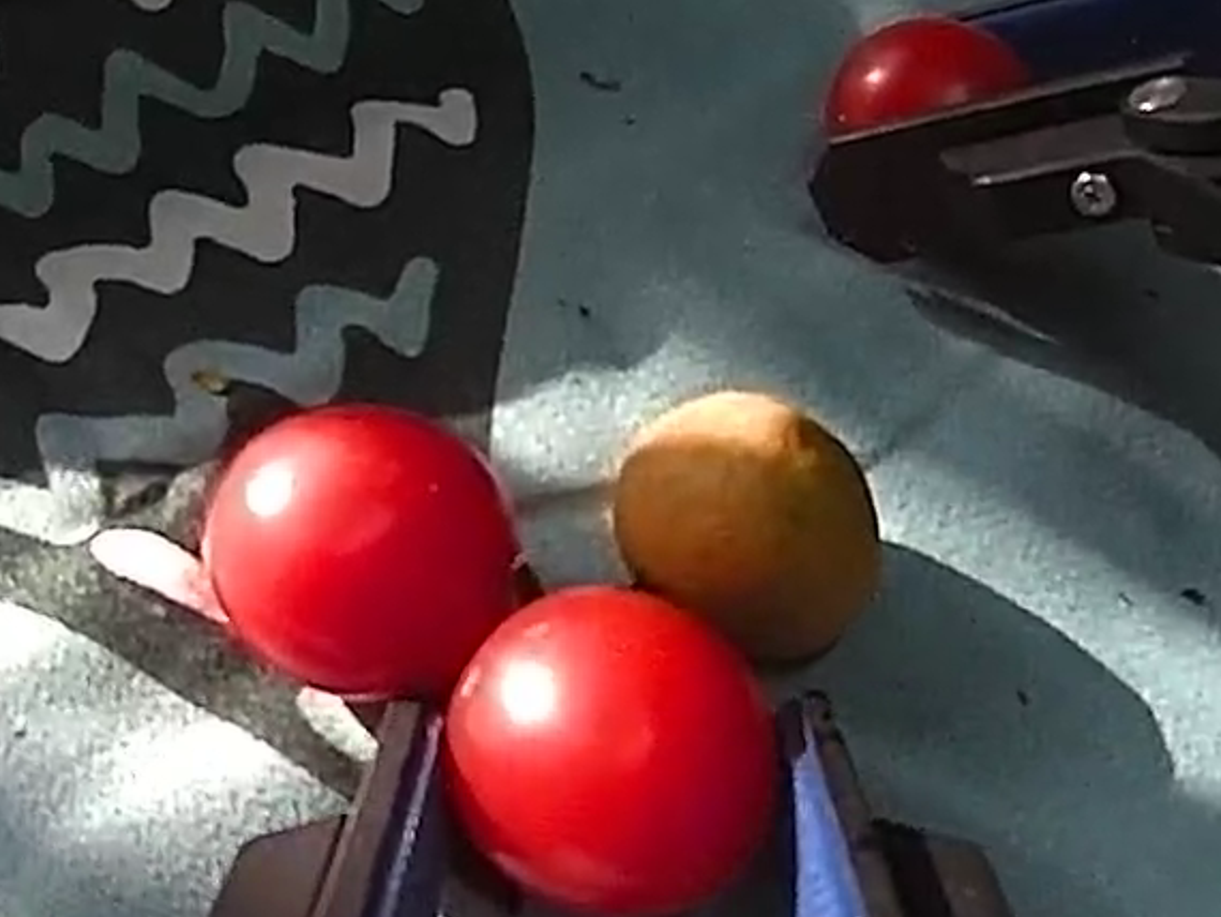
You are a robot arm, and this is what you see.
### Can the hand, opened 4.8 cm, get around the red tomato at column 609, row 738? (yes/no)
yes

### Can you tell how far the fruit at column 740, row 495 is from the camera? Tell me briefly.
12.7 cm from the camera.

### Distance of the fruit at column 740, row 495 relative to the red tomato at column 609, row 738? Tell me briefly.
Somewhere around 3.0 cm.

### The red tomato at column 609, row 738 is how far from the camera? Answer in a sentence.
The red tomato at column 609, row 738 sits about 10.7 cm away.

